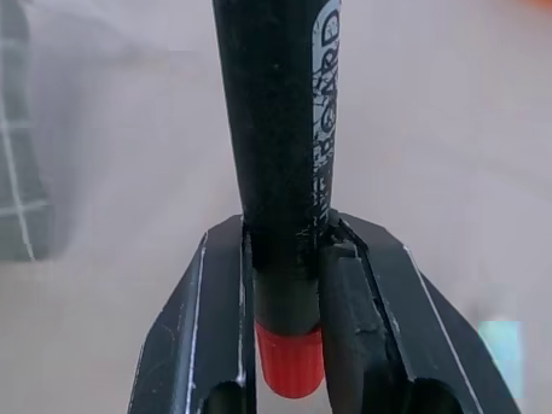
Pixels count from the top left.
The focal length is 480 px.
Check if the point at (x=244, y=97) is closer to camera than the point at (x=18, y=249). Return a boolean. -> true
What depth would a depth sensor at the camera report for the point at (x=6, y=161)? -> 0.205 meters
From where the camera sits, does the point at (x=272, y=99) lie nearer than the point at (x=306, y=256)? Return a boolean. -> true
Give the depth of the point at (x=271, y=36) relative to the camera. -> 0.060 meters
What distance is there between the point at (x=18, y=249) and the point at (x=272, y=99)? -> 0.190 meters
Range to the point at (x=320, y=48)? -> 0.064 meters
